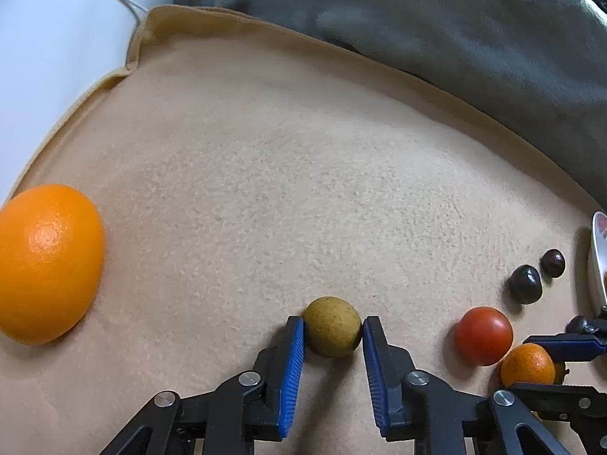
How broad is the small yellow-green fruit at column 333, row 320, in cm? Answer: 2.3 cm
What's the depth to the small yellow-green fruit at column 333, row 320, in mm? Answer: 113 mm
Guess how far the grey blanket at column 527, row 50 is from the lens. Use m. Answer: 0.143 m
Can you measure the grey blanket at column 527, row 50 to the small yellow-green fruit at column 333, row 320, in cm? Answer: 24.7 cm
